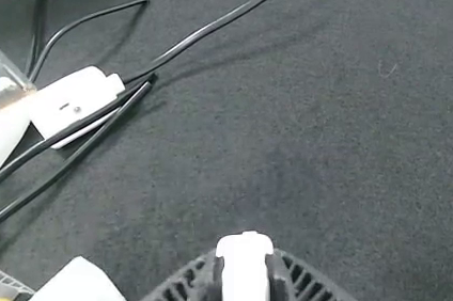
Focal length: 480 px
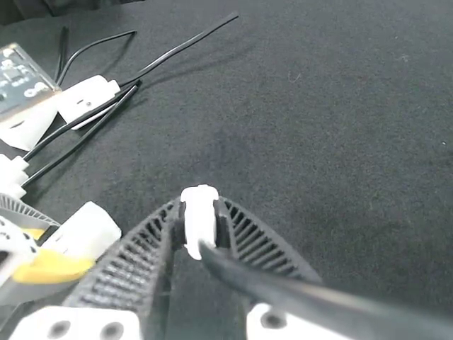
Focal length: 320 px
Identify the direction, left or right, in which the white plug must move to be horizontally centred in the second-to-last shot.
right
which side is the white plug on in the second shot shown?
left
